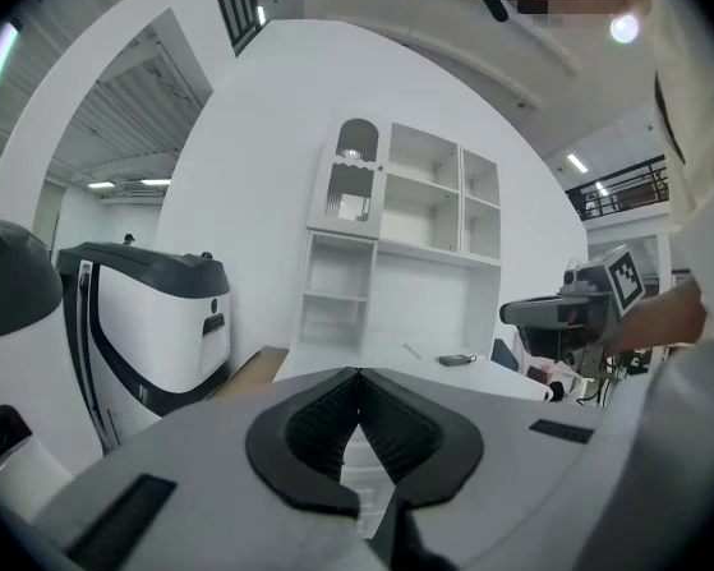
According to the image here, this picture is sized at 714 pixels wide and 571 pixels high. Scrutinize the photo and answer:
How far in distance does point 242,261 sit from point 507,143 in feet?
7.498

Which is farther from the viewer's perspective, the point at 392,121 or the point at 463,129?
the point at 463,129

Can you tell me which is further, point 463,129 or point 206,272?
point 463,129

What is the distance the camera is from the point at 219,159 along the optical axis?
90.3 centimetres

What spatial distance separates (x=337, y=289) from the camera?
3.364ft

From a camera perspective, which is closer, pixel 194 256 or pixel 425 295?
pixel 194 256

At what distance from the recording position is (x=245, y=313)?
3.166 ft

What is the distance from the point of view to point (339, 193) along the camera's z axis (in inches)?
29.46

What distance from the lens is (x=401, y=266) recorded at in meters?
1.066

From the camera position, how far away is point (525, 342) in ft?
0.666

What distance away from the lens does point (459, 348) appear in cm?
105.1

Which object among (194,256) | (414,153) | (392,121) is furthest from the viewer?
(414,153)

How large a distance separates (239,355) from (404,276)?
103.9 cm

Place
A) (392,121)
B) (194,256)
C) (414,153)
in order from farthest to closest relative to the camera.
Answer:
(414,153)
(392,121)
(194,256)

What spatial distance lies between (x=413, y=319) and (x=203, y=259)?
1042 mm

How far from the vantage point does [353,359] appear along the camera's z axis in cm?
77.4

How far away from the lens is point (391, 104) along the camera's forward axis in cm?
101.4

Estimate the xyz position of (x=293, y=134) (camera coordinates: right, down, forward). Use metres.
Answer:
(-0.400, -0.924, 0.948)

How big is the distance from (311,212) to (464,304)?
1.047 meters

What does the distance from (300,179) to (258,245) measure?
0.443 metres

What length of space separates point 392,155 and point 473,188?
602mm

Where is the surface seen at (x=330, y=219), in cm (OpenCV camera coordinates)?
(-11.0, -27.0, 74.6)

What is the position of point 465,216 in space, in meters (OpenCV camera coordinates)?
(0.686, -0.428, 1.064)
